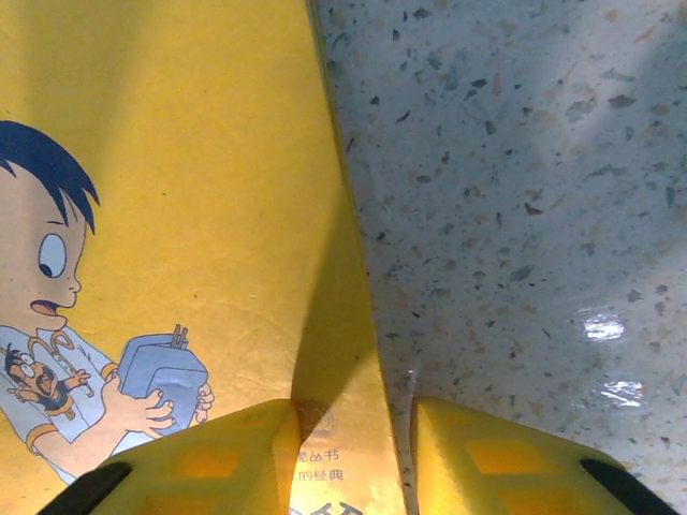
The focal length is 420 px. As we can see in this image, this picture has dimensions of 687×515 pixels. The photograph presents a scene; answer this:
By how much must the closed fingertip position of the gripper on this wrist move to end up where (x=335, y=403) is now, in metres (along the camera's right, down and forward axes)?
(-0.004, -0.003, 0.000)

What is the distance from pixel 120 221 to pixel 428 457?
77 millimetres

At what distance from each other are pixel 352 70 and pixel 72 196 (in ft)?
0.209

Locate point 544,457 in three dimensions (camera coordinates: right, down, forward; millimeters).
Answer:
(31, 30, 64)

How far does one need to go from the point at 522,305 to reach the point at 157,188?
0.254 feet

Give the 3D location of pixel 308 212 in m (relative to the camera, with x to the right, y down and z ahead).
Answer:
(-0.007, -0.009, 0.081)

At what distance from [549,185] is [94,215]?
0.091 meters

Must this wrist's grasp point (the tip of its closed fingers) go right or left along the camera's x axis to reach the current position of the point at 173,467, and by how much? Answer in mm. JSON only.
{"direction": "left", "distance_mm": 28}

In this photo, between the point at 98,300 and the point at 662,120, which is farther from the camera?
the point at 98,300

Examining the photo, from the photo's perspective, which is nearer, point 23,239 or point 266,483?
point 266,483

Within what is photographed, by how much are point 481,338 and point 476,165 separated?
1.42 inches

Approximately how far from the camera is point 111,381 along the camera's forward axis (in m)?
0.102

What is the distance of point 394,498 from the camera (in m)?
0.100

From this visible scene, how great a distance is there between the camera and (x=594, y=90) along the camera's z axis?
0.233ft

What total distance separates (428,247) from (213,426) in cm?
5.3

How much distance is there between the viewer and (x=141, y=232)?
0.087 m

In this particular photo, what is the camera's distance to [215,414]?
0.323 ft

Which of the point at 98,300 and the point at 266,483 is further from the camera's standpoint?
the point at 98,300

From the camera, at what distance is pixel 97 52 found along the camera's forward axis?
0.078m

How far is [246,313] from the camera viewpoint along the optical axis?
0.292ft

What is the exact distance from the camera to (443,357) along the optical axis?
0.092 meters

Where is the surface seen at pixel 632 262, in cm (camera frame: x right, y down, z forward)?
(5.4, 0.0, 7.8)

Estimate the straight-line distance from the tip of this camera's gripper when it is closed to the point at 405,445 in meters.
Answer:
0.018

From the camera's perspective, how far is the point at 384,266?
89 millimetres
